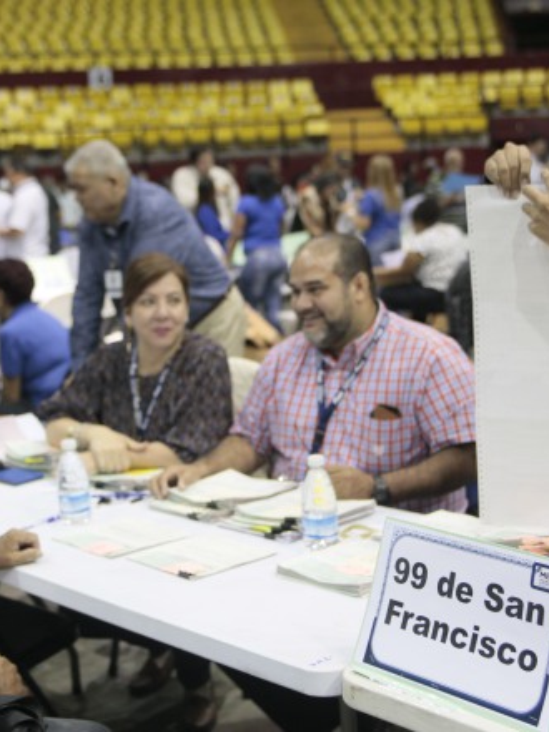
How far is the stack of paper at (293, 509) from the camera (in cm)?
266.4
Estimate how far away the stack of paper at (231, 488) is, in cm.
287.1
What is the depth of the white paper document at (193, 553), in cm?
246.1
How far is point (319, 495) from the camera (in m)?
2.484
